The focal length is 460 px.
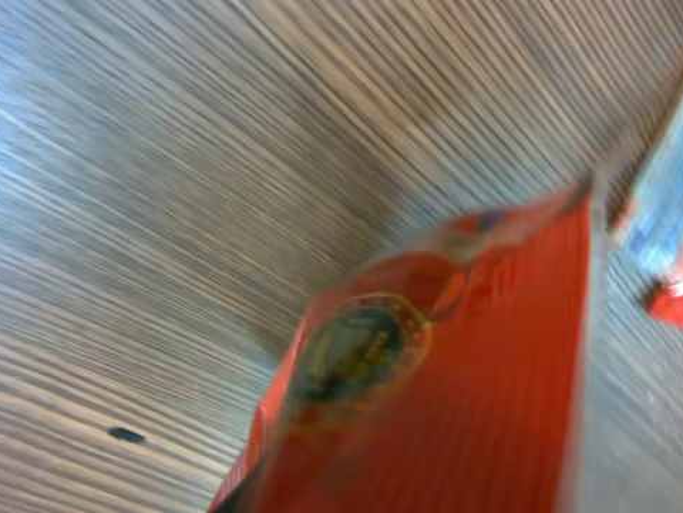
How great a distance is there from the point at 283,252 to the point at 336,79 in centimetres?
5.5

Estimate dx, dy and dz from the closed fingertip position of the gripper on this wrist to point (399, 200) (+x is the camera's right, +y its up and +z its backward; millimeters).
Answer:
(11, 51, -48)

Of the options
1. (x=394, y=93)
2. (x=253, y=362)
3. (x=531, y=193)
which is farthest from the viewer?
(x=253, y=362)

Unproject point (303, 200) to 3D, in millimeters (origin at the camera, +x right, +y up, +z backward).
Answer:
(-11, 17, -140)

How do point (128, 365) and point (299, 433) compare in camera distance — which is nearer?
point (299, 433)

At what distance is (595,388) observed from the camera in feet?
0.662

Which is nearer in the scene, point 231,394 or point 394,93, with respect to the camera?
point 394,93

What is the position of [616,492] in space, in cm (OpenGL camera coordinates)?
(15.8, -13.6, -25.0)

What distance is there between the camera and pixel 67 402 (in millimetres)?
167

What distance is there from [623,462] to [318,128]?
242mm

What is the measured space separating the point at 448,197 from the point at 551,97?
0.042m

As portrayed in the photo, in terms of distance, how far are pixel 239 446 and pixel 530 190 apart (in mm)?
149

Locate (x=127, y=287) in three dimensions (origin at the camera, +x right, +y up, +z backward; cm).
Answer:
(-6.5, -0.9, -14.7)

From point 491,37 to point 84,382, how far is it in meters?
0.169

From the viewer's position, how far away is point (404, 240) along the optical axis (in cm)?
15.1

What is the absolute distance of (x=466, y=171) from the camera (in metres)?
0.141

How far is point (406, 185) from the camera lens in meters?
0.141

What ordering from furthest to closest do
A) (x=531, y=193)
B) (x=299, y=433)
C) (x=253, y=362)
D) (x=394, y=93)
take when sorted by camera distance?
(x=253, y=362) > (x=531, y=193) > (x=394, y=93) > (x=299, y=433)

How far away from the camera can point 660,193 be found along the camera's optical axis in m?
0.137

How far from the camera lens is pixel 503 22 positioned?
4.74 inches

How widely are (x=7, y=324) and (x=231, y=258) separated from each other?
0.071 m

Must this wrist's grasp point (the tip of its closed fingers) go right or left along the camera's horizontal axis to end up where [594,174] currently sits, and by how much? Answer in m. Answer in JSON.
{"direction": "right", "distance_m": 0.077}

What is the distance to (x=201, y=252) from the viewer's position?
0.474 ft

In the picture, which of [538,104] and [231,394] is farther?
[231,394]

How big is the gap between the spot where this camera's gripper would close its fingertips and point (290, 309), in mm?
70

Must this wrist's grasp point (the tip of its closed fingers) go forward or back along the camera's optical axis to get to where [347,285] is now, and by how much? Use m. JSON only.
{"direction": "forward", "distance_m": 0.055}

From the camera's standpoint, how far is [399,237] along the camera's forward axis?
150 millimetres
